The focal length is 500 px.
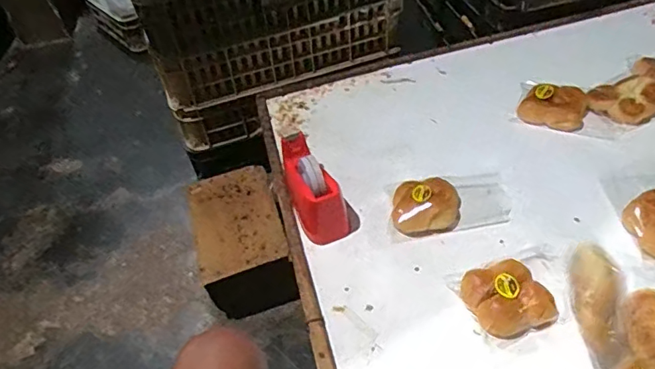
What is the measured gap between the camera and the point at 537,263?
76.0 cm

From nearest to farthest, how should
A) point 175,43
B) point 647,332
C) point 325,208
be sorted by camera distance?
point 647,332 < point 325,208 < point 175,43

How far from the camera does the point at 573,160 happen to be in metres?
0.899

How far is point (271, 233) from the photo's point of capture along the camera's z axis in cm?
101.1

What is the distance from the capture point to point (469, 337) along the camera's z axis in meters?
0.704

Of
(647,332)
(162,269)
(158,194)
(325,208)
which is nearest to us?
(647,332)

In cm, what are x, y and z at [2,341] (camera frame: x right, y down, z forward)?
(-67.9, 32.8, 104.6)

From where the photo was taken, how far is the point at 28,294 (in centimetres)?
113.3

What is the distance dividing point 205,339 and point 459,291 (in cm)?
39.6

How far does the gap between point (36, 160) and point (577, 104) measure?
1435mm

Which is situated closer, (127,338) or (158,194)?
(127,338)

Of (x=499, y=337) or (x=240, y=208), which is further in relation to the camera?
(x=240, y=208)

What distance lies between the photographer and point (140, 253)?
120.6 centimetres

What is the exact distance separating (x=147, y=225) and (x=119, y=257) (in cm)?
11.0

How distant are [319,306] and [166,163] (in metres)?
0.794

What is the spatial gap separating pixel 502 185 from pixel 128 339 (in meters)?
0.816

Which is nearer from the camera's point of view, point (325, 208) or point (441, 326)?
point (441, 326)

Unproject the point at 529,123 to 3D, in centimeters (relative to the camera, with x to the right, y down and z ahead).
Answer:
(39.4, -11.8, 97.5)

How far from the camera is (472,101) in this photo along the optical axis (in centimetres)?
104.4

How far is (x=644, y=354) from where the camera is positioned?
61.4cm

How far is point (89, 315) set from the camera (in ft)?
3.559

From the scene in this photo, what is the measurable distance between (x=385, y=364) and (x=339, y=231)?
0.236m

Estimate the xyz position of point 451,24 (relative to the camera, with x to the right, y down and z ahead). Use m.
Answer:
(0.401, -0.514, 1.611)
